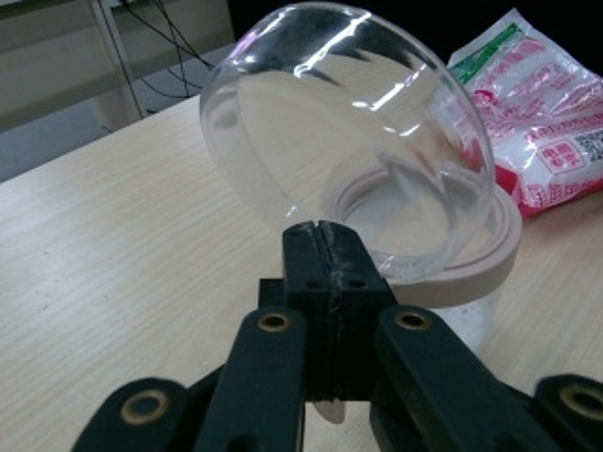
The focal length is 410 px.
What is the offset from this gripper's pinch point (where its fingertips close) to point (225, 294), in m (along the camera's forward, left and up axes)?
(0.151, 0.055, -0.038)

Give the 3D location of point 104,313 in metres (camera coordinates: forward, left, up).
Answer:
(0.259, 0.128, -0.057)

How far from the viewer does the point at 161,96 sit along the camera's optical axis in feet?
5.097

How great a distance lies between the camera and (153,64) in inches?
57.41

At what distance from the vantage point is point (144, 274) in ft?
0.931

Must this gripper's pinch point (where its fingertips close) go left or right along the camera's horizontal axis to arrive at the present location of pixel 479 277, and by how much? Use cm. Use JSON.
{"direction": "right", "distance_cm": 5.7}

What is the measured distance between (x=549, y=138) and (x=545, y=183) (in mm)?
38

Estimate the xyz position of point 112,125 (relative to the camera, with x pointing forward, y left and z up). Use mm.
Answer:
(1506, 718, 382)

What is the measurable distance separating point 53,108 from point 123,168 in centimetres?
108.4

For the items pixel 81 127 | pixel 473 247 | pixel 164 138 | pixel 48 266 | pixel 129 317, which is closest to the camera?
pixel 473 247

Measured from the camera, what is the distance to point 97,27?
48.55 inches

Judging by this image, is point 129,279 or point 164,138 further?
point 164,138

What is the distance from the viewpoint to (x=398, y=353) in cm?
6.5

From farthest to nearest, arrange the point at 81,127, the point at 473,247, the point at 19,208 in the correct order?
the point at 81,127 > the point at 19,208 > the point at 473,247

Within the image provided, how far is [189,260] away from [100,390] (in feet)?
0.338

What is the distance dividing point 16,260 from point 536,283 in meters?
0.368

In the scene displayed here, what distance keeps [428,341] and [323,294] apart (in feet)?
0.071

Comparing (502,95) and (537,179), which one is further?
(502,95)

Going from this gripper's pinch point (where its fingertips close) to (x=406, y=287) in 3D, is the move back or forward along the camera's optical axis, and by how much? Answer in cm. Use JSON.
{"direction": "forward", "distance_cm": 2.1}

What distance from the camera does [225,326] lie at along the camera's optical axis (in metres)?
0.244

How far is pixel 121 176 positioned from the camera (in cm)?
39.2

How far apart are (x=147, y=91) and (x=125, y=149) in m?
1.227

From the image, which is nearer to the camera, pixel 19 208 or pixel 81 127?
pixel 19 208

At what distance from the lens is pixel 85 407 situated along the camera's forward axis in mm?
210

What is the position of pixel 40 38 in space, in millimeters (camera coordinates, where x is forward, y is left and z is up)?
(1137, 757, 544)

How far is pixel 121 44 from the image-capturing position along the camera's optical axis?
131.7 centimetres

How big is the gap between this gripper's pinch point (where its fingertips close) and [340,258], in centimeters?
2.0
